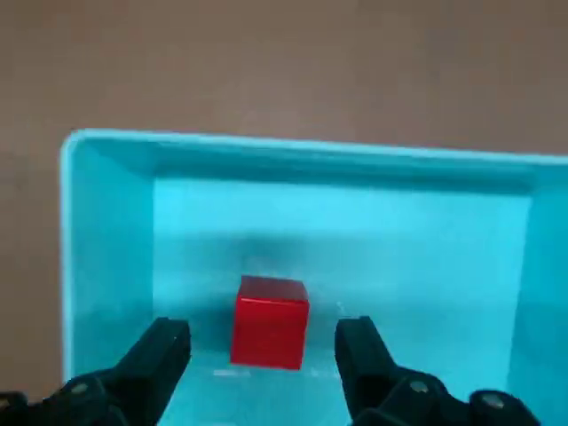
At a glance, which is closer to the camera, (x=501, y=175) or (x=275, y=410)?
(x=501, y=175)

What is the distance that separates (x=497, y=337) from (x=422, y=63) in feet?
0.768

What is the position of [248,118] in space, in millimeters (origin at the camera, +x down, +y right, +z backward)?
(-75, -30, -264)

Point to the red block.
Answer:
[271, 322]

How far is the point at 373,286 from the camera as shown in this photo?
27.9 cm

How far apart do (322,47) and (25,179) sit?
25.0cm

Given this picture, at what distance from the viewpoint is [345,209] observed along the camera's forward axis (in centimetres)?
27.2

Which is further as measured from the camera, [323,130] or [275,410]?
[275,410]

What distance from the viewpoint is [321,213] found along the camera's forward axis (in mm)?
272

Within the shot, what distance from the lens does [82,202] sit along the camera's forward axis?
181 millimetres

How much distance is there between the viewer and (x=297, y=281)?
0.270 m

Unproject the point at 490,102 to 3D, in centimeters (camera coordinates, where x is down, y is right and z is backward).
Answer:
(-9.1, 16.1, -27.0)

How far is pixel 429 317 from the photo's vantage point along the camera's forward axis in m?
0.284

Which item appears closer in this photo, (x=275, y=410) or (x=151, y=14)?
(x=151, y=14)

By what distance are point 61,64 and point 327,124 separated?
0.205 metres

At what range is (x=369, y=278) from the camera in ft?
0.914

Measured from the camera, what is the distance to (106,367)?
8.45 inches

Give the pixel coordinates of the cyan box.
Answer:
(337,163)

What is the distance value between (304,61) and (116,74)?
14.3cm
